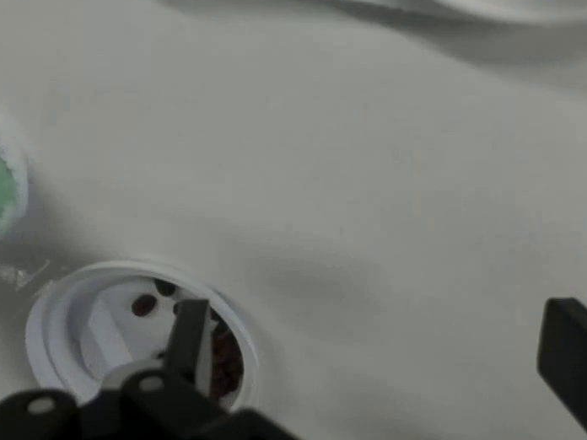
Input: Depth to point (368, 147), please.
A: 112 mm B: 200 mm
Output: B
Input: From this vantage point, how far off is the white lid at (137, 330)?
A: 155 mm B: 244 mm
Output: B
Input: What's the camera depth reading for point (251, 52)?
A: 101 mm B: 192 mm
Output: B
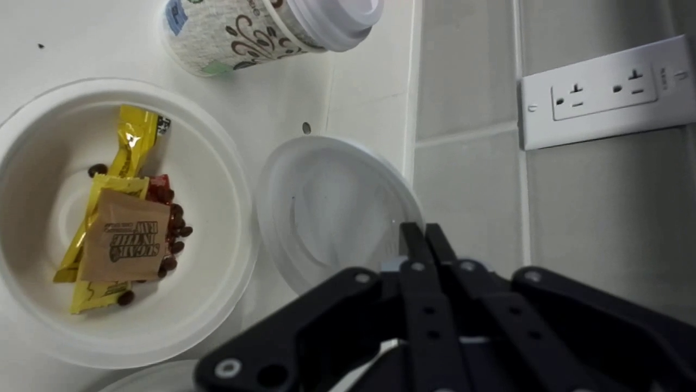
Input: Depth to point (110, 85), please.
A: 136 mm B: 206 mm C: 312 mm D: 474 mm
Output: B
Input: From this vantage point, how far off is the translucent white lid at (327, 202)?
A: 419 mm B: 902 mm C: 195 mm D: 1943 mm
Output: C
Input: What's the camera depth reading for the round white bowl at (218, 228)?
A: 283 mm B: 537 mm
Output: A
